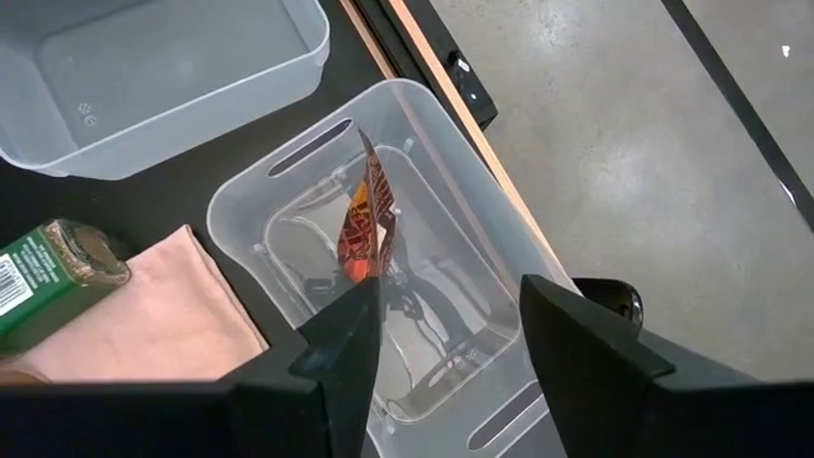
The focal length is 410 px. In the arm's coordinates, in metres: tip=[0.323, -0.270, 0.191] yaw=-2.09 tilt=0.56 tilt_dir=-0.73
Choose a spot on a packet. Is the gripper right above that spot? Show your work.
Packet: at (366, 223)
Where the gripper would land: (387, 304)
Error right in the picture ≈ -0.018 m
Error up in the picture ≈ 0.042 m
Picture right, in the arm's axes = (cos(yaw), sin(yaw)) = (cos(-2.09), sin(-2.09)) = (-0.496, -0.868)
Picture up, in the arm's axes = (-sin(yaw), cos(yaw)) = (0.868, -0.496)
Move = error right · picture right + error up · picture up = -0.018 · (-0.496, -0.868) + 0.042 · (0.868, -0.496) = (0.045, -0.005) m
New position = tip + move = (0.323, -0.270) + (0.045, -0.005) = (0.368, -0.275) m
Distance to move = √(0.045² + (-0.005)²) = 0.045 m
Lined up (within 0.02 m)? 0.045 ≥ 0.02, so no
